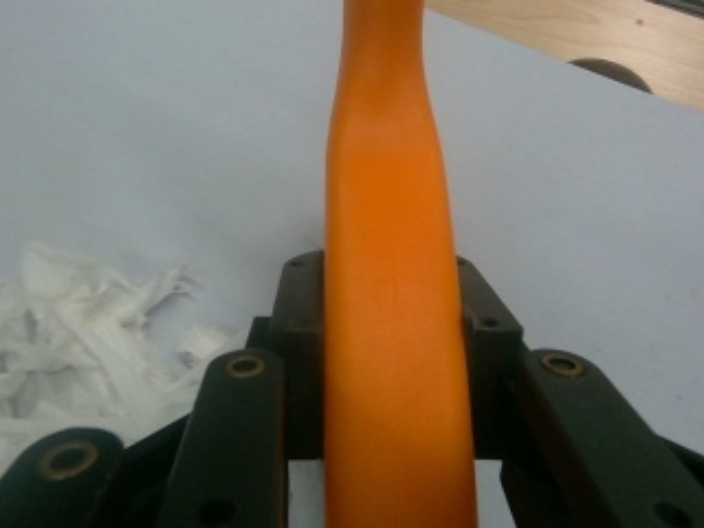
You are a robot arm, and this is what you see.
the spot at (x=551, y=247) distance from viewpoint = 17.4 cm
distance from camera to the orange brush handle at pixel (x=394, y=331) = 7.8 cm
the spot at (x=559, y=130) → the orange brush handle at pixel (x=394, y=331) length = 15.9 cm
